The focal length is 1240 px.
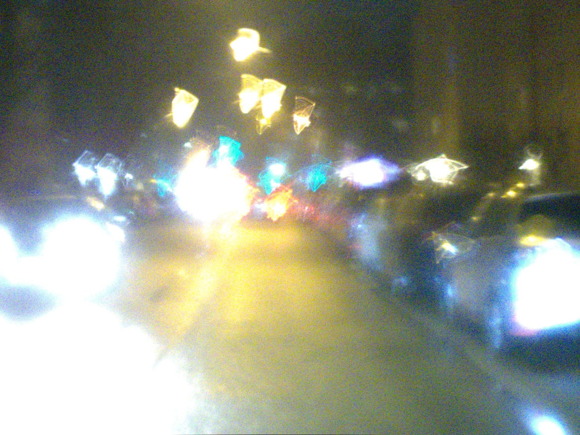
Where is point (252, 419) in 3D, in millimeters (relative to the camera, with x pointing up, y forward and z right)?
(-1374, 8524, -259)

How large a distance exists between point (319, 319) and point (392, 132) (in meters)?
50.0

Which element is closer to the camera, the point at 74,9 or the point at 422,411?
the point at 422,411

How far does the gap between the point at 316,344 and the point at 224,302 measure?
453 cm

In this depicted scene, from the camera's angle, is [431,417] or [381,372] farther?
[381,372]

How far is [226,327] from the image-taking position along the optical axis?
14340 mm

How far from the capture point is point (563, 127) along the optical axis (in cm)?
5039

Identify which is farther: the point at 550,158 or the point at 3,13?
the point at 3,13

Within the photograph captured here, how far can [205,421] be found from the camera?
27.2 feet

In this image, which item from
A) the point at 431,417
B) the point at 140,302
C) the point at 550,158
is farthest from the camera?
the point at 550,158

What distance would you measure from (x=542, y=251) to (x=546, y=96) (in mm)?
46085

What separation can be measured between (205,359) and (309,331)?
2831 mm

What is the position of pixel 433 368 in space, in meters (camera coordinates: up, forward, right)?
(-1.33, 10.98, 1.27)

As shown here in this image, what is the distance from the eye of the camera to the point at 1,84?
4109 centimetres

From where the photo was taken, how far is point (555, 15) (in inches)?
2063

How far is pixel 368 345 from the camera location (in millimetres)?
12856

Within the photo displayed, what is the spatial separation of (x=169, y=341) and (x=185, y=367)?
2032 mm

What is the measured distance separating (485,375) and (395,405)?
178cm

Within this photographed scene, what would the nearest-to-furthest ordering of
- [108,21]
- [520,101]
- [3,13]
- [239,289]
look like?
[239,289] < [3,13] < [108,21] < [520,101]

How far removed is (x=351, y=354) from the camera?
12.0 m

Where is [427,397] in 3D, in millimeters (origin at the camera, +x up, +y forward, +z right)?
(-1381, 9634, 1061)

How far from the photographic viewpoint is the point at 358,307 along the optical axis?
688 inches

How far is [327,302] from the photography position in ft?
59.2
